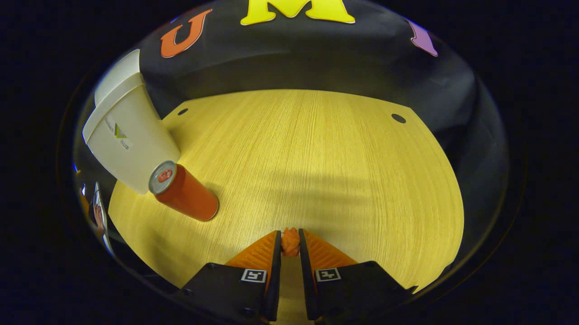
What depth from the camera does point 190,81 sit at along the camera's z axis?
16.52 inches

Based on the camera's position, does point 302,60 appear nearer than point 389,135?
No

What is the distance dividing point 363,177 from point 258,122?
0.284 meters

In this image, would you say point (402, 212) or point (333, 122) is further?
point (333, 122)

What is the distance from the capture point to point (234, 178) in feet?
0.818

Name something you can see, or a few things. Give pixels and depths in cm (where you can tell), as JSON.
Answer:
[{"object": "can", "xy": [186, 192], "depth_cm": 14.1}, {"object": "table", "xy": [317, 158], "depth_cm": 26.8}, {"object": "bin", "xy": [129, 140]}]

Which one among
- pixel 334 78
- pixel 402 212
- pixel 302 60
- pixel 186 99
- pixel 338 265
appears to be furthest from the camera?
pixel 186 99

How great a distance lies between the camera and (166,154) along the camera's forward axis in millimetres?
245

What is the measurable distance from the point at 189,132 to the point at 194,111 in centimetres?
18.7

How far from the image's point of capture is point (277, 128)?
330 millimetres

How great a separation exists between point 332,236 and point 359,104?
442 mm

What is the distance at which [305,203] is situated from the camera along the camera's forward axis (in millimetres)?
214

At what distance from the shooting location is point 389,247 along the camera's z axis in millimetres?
153

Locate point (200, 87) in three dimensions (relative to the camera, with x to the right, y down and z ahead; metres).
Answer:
(-0.399, -0.407, 0.462)

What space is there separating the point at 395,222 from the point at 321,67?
526 mm

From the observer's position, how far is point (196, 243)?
0.563ft

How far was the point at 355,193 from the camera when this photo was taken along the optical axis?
0.714ft

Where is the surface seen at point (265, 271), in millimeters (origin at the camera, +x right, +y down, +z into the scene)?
(-14, 69, 64)
